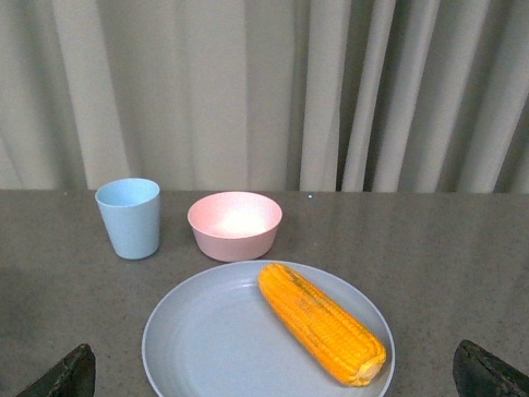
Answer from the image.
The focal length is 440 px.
Operator: What distance along the pointing axis separates the jaws from the plate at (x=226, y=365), in centimetres? Leave out the unit.
Robot: 21.8
Operator: Alignment to the plate, two components please: lateral and vertical. Give it in centimetres.
Robot: 1.8 left and 21.5 down
